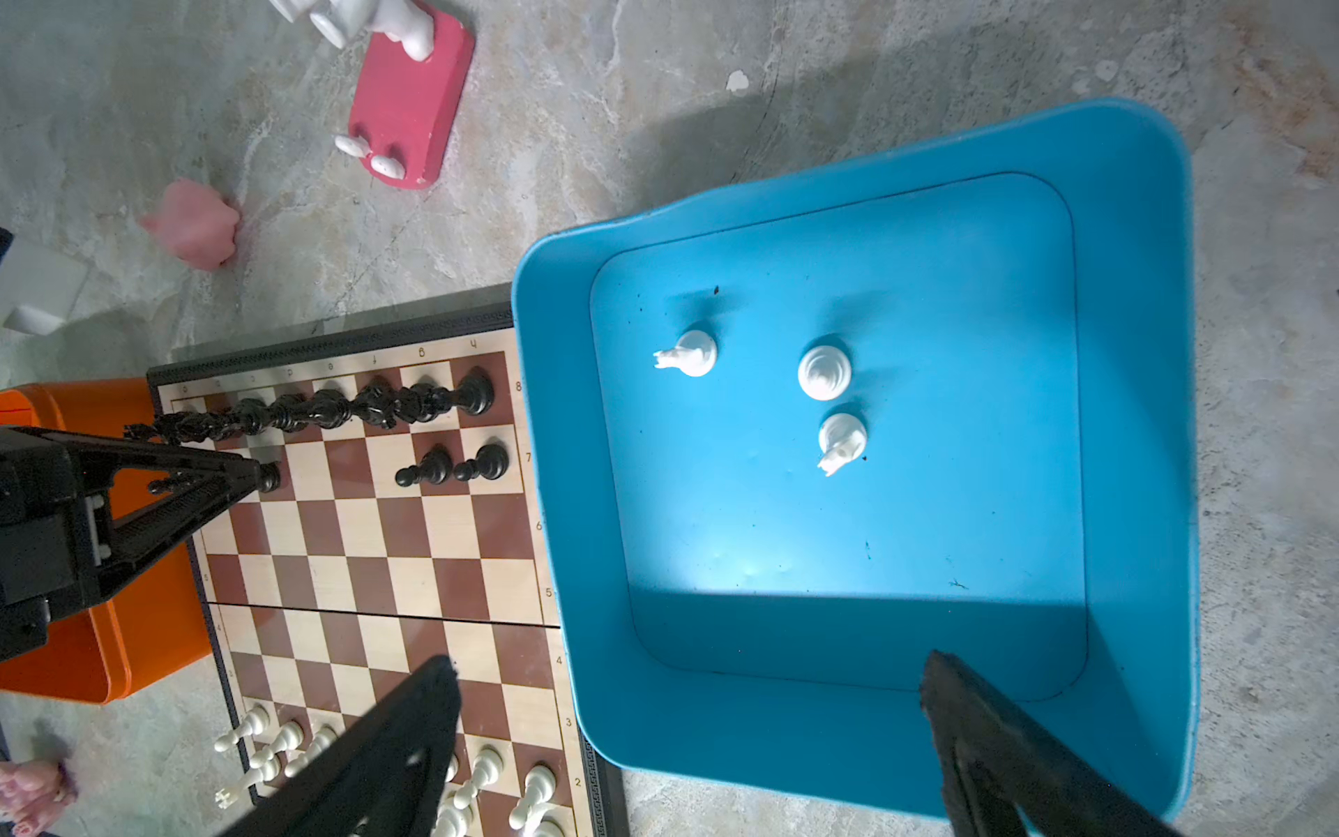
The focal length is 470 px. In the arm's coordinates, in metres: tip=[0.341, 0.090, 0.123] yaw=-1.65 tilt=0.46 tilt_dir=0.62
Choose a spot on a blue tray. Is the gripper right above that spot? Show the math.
Blue tray: at (1130, 435)
Spot straight below the gripper: (763, 506)
Gap right in the picture ≈ 0.108 m
Gap up in the picture ≈ 0.039 m
Picture right, in the arm's axes = (cos(yaw), sin(yaw)) = (cos(-1.65), sin(-1.65)) = (-0.079, -0.997)
Picture up, in the arm's axes = (-sin(yaw), cos(yaw)) = (0.997, -0.079)
Move = gap right · picture right + gap up · picture up = 0.108 · (-0.079, -0.997) + 0.039 · (0.997, -0.079) = (0.030, -0.111) m
Target = tip + move = (0.341, 0.090) + (0.030, -0.111) = (0.371, -0.021) m
Length of the move = √(0.030² + (-0.111)²) = 0.115 m
Lined up (within 0.02 m)? 0.115 ≥ 0.02, so no
